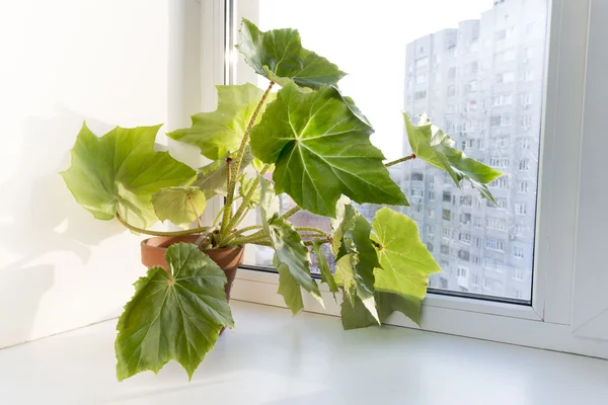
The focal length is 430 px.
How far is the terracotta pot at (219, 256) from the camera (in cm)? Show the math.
Opposite edges: (140, 242), (235, 274)
Physical span ≈ 17.8 cm
Apparent span = √((235 - 140)² + (274 - 242)²) = 100 px
Distance = focal length · physical span / apparent span = 430 · 17.8 / 100 = 76.5 cm
